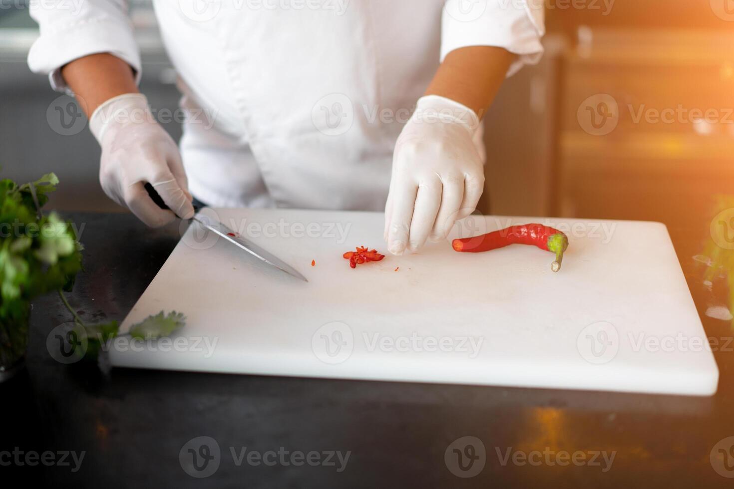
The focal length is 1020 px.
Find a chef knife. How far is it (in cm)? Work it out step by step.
Position in the image: (233, 237)
Opposite edges: (145, 189), (307, 280)
Apparent size = sqrt((307 - 145)^2 + (280 - 189)^2) = 186 px
True size: about 18.3 cm
Depth = focal length * true size / apparent size = 1020 * 18.3 / 186 = 100.4 cm
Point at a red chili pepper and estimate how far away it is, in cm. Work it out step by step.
Position in the image: (518, 237)
Opposite edges: (451, 242), (567, 240)
Apparent size = sqrt((567 - 451)^2 + (242 - 240)^2) = 116 px
True size: about 11.6 cm
Depth = focal length * true size / apparent size = 1020 * 11.6 / 116 = 102.0 cm
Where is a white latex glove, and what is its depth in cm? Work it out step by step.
Position in the image: (433, 174)
Opposite edges: (411, 251), (454, 101)
Apparent size = sqrt((454 - 411)^2 + (251 - 101)^2) = 156 px
True size: about 15.5 cm
Depth = focal length * true size / apparent size = 1020 * 15.5 / 156 = 101.3 cm
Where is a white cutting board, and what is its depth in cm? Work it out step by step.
Position in the image: (432, 306)
Opposite edges: (141, 297), (700, 323)
Apparent size = sqrt((700 - 141)^2 + (323 - 297)^2) = 560 px
True size: about 51.5 cm
Depth = focal length * true size / apparent size = 1020 * 51.5 / 560 = 93.8 cm
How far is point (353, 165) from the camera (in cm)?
122.1
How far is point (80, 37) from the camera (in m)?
1.138
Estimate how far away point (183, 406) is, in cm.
84.5
